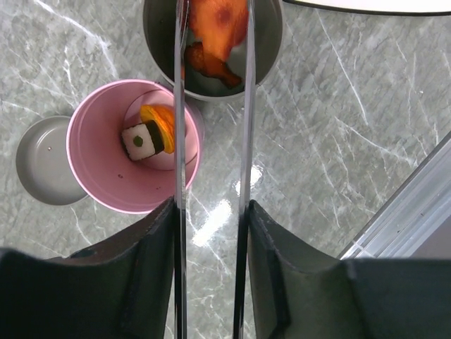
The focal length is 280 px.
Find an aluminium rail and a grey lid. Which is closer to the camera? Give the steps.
Aluminium rail: pixel (416, 212), depth: about 41.5 cm
Grey lid: pixel (42, 162), depth: about 35.5 cm
Comparison: 35.5 < 41.5
Closer: grey lid
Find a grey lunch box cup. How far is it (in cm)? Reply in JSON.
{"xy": [271, 49], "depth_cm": 21.5}
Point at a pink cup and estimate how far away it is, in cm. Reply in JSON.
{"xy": [91, 162], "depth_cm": 23.8}
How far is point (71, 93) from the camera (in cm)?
34.7
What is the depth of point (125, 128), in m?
0.351
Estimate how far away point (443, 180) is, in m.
0.405
